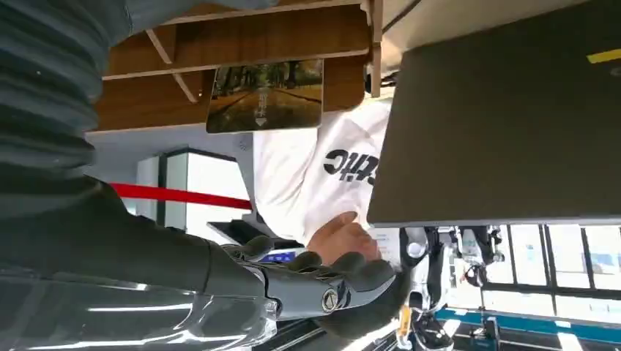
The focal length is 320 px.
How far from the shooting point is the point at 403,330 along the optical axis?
1963mm

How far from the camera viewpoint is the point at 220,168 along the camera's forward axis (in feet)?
11.159

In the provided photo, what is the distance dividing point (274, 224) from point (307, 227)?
8.6 centimetres

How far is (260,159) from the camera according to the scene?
2.292 feet

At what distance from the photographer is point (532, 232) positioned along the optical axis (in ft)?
20.187

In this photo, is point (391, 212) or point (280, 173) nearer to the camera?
point (391, 212)

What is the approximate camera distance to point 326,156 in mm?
723

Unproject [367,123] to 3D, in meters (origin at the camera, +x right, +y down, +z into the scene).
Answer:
(0.140, -0.132, 0.773)

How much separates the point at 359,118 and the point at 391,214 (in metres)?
0.571

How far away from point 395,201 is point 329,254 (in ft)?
1.866

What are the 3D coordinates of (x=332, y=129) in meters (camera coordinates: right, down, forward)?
(0.049, -0.106, 0.697)

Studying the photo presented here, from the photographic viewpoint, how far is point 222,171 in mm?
3423

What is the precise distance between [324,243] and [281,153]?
25.6 cm

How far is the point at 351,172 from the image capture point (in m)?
0.795

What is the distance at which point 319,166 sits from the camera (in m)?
0.721

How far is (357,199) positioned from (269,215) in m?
0.257

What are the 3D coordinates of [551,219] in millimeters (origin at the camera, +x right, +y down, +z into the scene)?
(127, 22, 165)

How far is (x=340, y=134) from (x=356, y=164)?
0.108m

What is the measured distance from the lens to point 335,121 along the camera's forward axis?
695mm
